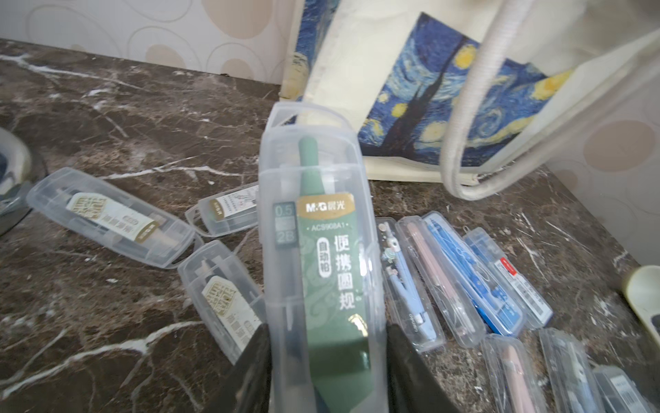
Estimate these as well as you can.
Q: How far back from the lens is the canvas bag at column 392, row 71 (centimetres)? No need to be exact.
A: around 19 cm
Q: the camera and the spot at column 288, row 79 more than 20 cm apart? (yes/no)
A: yes
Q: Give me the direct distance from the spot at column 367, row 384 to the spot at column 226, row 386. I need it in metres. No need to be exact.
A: around 0.04 m
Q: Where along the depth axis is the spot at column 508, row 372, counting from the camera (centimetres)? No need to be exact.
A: around 23 cm
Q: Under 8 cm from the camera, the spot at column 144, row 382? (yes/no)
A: no
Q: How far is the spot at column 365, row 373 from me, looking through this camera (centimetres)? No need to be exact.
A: around 8 cm
